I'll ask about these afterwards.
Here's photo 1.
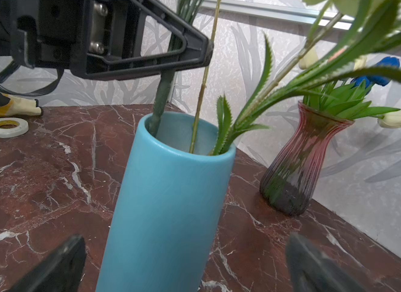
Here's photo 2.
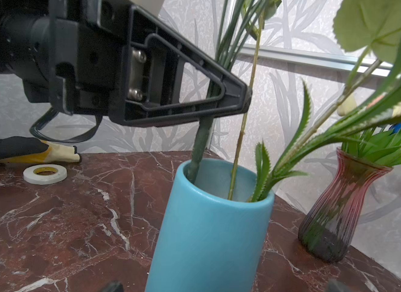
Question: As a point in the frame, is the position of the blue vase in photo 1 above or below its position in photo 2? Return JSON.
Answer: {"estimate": "above"}

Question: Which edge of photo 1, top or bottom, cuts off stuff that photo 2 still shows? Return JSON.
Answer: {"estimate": "top"}

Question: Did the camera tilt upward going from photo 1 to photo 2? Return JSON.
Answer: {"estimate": "yes"}

